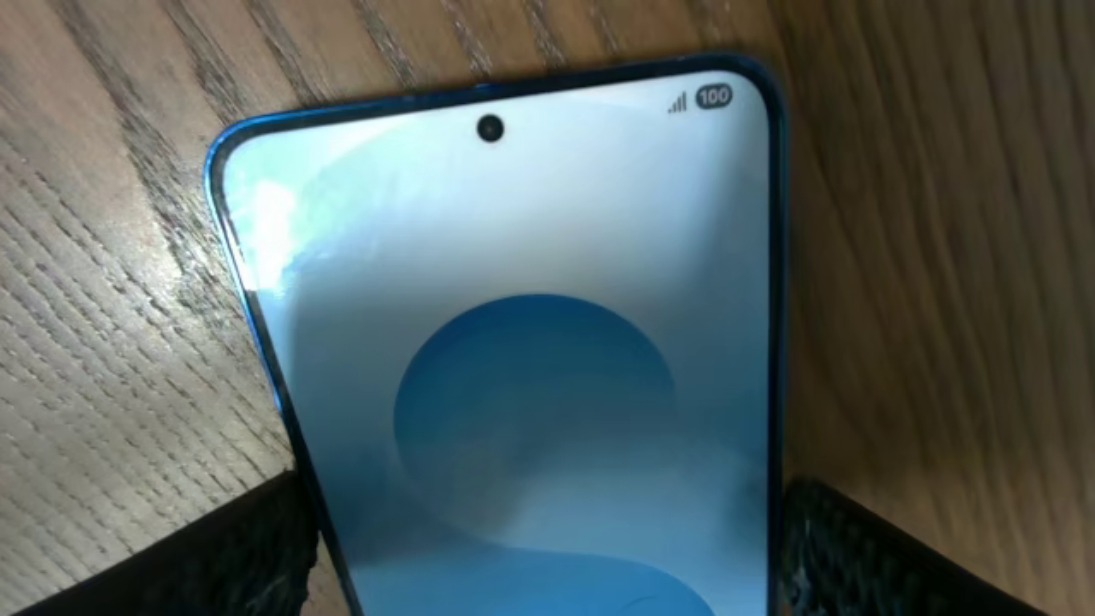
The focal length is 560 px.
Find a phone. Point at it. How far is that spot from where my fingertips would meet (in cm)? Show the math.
Where the fingertips would meet: pixel (546, 505), depth ≈ 9.5 cm
Phone: pixel (503, 242), depth ≈ 8.0 cm
Ahead = object depth − fingertip depth = 8.0 − 9.5 = -1.5 cm
Right of the fingertips ≈ -0.6 cm
Down from the fingertips ≈ -4.3 cm
Distance = √(ahead² + right² + down²) = √((-1.5)² + (-0.6)² + (-4.3)²) = 4.6 cm
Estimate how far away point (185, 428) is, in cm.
9.2
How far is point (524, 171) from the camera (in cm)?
7.6
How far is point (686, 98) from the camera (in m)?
0.075
